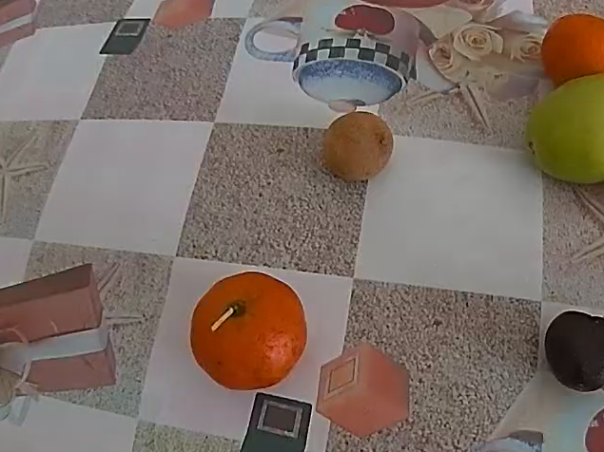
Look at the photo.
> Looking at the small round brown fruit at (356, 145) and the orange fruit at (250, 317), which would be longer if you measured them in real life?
the orange fruit
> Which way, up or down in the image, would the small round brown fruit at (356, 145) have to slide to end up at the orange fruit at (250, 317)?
down
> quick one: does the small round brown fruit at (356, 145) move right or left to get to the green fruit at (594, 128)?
right
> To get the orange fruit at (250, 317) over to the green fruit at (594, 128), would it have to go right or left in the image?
right
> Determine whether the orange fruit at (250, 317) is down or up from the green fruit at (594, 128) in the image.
down
